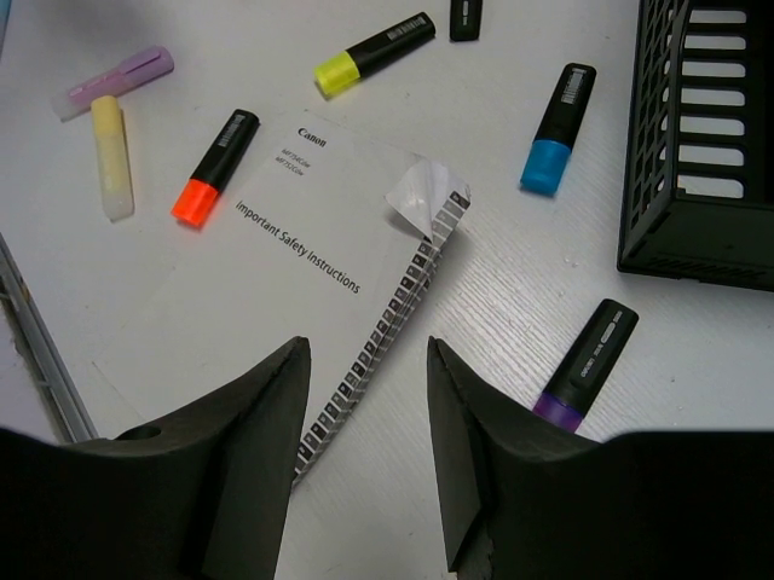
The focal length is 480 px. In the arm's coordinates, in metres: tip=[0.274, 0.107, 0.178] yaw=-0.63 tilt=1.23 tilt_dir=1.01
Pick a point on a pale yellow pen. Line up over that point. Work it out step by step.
Pale yellow pen: pixel (105, 111)
Where the gripper would land: (420, 408)
Error right in the image: about -0.272 m
Error up in the image: about 0.253 m
Image right, in the arm's axes = (cos(yaw), sin(yaw)) = (cos(-0.63), sin(-0.63)) = (0.808, -0.589)
Image up, in the arm's axes = (-sin(yaw), cos(yaw)) = (0.589, 0.808)
Move = error right * image right + error up * image up = -0.272 * (0.808, -0.589) + 0.253 * (0.589, 0.808) = (-0.071, 0.365) m
New position = tip + move = (0.274, 0.107) + (-0.071, 0.365) = (0.203, 0.472) m
Length of the move = sqrt((-0.071)^2 + 0.365^2) = 0.372 m
Lined up already (within 0.02 m)? 0.372 >= 0.02, so no
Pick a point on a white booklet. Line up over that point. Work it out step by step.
White booklet: pixel (321, 253)
Where the gripper would land: (420, 408)
Error right in the image: about -0.068 m
Error up in the image: about 0.107 m
Image right, in the arm's axes = (cos(yaw), sin(yaw)) = (cos(-0.63), sin(-0.63)) = (0.808, -0.589)
Image up, in the arm's axes = (-sin(yaw), cos(yaw)) = (0.589, 0.808)
Move = error right * image right + error up * image up = -0.068 * (0.808, -0.589) + 0.107 * (0.589, 0.808) = (0.008, 0.127) m
New position = tip + move = (0.274, 0.107) + (0.008, 0.127) = (0.282, 0.234) m
Length of the move = sqrt(0.008^2 + 0.127^2) = 0.127 m
Lined up already (within 0.02 m)? 0.127 >= 0.02, so no
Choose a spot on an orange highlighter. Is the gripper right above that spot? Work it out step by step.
Orange highlighter: pixel (208, 181)
Where the gripper would land: (420, 408)
Error right in the image: about -0.163 m
Error up in the image: about 0.173 m
Image right, in the arm's axes = (cos(yaw), sin(yaw)) = (cos(-0.63), sin(-0.63)) = (0.808, -0.589)
Image up, in the arm's axes = (-sin(yaw), cos(yaw)) = (0.589, 0.808)
Move = error right * image right + error up * image up = -0.163 * (0.808, -0.589) + 0.173 * (0.589, 0.808) = (-0.030, 0.236) m
New position = tip + move = (0.274, 0.107) + (-0.030, 0.236) = (0.244, 0.343) m
Length of the move = sqrt((-0.030)^2 + 0.236^2) = 0.238 m
Lined up (within 0.02 m)? 0.238 >= 0.02, so no
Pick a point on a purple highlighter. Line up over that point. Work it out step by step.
Purple highlighter: pixel (151, 63)
Where the gripper would land: (420, 408)
Error right in the image: about -0.239 m
Error up in the image: about 0.304 m
Image right, in the arm's axes = (cos(yaw), sin(yaw)) = (cos(-0.63), sin(-0.63)) = (0.808, -0.589)
Image up, in the arm's axes = (-sin(yaw), cos(yaw)) = (0.589, 0.808)
Move = error right * image right + error up * image up = -0.239 * (0.808, -0.589) + 0.304 * (0.589, 0.808) = (-0.014, 0.386) m
New position = tip + move = (0.274, 0.107) + (-0.014, 0.386) = (0.260, 0.493) m
Length of the move = sqrt((-0.014)^2 + 0.386^2) = 0.386 m
Lined up already (within 0.02 m)? 0.386 >= 0.02, so no
